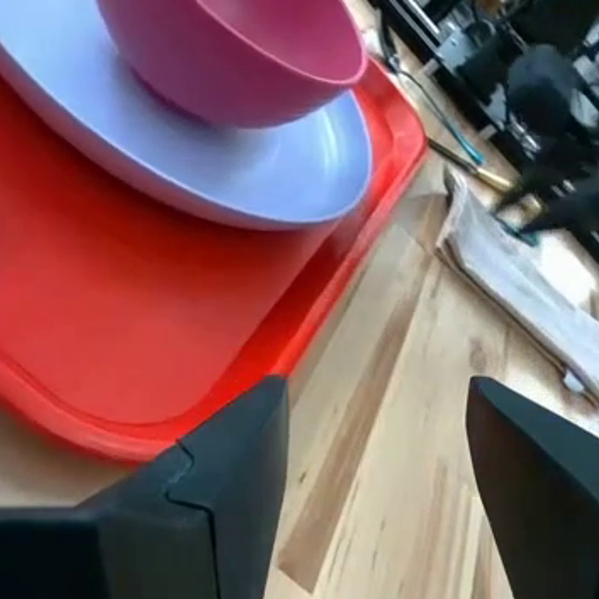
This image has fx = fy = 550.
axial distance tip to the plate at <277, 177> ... 0.237 m
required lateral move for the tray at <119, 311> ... left
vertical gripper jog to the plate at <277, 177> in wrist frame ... up 0.018 m
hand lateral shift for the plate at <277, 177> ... left 0.046 m
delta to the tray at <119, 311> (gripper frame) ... left 0.098 m, down 0.020 m, forward 0.110 m
